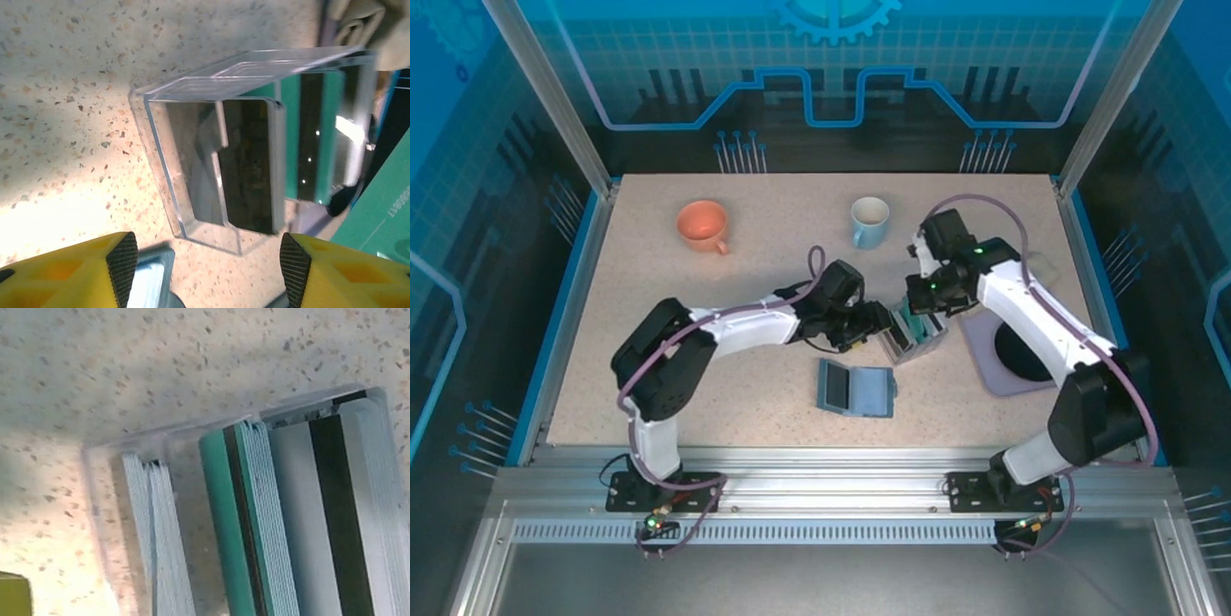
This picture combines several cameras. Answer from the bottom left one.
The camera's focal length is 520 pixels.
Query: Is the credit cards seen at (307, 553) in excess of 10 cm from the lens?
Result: Yes
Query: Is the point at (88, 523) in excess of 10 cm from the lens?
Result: Yes
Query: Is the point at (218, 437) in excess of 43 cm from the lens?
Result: No
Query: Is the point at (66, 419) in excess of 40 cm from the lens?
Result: No
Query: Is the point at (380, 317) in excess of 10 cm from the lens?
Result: Yes
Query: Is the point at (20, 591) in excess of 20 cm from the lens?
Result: No
